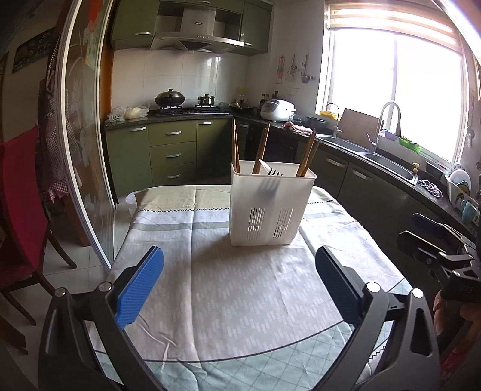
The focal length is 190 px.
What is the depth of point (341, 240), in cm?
39.2
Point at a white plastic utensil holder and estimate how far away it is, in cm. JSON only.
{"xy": [268, 210], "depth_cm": 31.7}
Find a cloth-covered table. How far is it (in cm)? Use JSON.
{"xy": [210, 289], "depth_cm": 27.1}
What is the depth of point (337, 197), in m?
1.001
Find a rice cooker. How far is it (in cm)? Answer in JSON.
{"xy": [277, 110], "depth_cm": 149.8}
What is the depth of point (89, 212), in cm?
71.5
